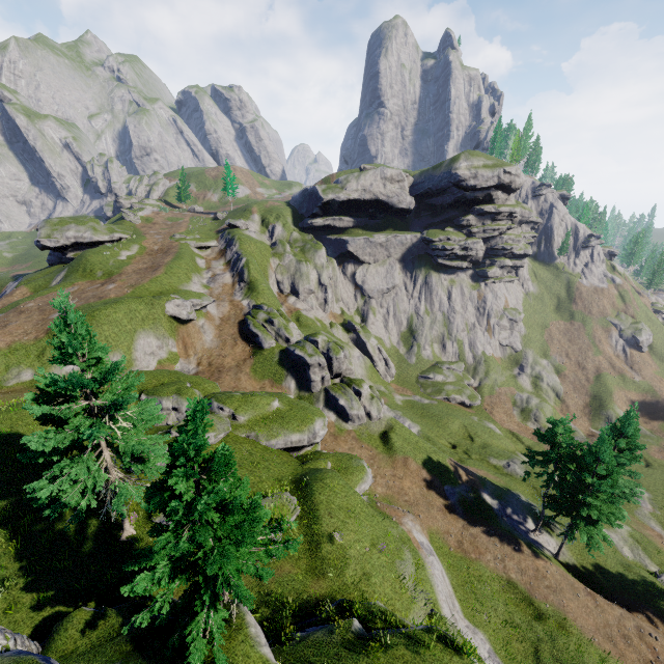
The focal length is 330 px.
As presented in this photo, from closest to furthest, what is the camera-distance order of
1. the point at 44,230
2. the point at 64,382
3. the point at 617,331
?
the point at 64,382 < the point at 44,230 < the point at 617,331

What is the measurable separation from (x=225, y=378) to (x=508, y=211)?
65.2 metres

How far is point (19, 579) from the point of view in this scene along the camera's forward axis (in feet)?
47.9

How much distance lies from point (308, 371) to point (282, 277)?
28660 mm

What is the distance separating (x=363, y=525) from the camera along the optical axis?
62.0 ft

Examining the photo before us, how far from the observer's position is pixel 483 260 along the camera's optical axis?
73750 mm

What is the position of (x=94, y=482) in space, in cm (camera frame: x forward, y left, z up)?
(1565, 1117, -712)

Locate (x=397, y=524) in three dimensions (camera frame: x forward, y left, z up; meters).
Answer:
(22.48, -4.46, -13.03)

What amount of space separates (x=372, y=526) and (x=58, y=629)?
563 inches

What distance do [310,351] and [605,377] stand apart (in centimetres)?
6573

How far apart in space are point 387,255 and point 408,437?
44.7 meters

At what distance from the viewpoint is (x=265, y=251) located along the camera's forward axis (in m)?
62.2

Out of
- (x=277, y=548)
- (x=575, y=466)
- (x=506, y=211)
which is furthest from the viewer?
(x=506, y=211)

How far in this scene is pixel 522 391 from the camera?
2584 inches

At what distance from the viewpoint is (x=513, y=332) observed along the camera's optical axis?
7156cm

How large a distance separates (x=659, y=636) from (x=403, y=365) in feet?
151

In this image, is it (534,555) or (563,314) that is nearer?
(534,555)

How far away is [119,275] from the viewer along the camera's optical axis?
153 ft

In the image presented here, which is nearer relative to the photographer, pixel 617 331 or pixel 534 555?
pixel 534 555

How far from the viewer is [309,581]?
16125 millimetres

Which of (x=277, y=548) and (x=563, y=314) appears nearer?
(x=277, y=548)

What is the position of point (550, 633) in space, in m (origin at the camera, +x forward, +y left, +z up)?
(23.22, -15.27, -21.08)

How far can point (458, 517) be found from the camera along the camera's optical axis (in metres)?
31.0
